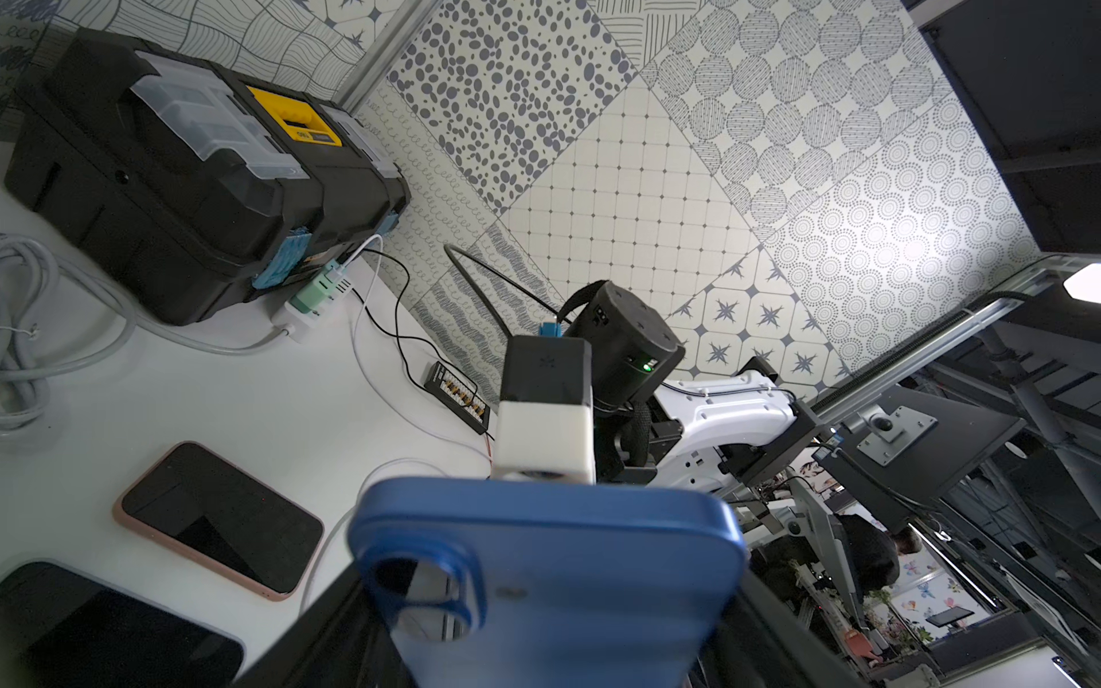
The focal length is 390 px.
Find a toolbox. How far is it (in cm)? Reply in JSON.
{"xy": [212, 180], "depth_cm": 34.2}
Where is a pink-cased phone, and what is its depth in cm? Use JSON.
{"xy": [128, 522], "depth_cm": 28.6}
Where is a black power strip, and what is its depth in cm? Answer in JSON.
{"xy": [445, 385], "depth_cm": 71.1}
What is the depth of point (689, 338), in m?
0.78
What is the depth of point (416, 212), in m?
0.79
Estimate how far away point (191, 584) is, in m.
0.30
